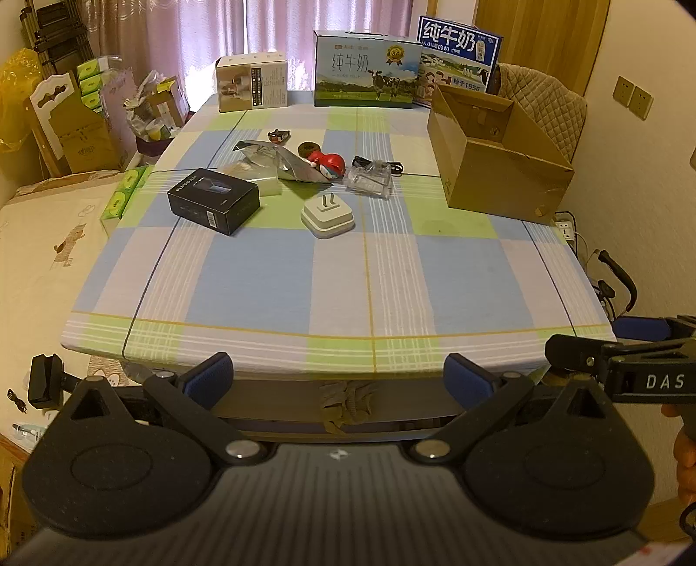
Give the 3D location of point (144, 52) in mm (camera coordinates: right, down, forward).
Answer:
(-1080, -1247, 1227)

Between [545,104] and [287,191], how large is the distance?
91.7 centimetres

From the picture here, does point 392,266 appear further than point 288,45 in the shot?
No

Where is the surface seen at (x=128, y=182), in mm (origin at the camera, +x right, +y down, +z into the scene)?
(-655, -296, 823)

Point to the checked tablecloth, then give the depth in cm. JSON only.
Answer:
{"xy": [357, 278], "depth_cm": 40.8}

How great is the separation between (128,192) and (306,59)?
3.937 feet

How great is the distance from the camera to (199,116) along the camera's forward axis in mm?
720

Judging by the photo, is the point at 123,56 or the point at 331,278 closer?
the point at 331,278

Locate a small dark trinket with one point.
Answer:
[278, 136]

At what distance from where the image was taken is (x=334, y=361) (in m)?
0.332

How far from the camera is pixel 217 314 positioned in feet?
1.176

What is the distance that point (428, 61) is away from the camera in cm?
72.6

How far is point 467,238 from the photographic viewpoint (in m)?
0.475

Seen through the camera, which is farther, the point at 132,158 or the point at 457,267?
the point at 132,158

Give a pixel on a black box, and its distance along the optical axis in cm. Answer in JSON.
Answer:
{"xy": [213, 200], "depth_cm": 42.8}

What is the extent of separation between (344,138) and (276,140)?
5.87 inches

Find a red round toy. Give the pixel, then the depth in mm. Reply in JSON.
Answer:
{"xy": [330, 164], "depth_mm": 527}

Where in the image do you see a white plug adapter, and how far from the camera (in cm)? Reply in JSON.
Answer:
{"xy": [327, 215], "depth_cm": 44.2}

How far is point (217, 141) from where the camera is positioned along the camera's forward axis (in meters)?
0.633

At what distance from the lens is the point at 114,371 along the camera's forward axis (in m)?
0.546

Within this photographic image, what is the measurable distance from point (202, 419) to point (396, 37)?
2.988ft

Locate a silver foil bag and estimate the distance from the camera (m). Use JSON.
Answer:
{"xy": [278, 160], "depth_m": 0.515}

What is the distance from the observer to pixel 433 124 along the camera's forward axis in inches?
25.65
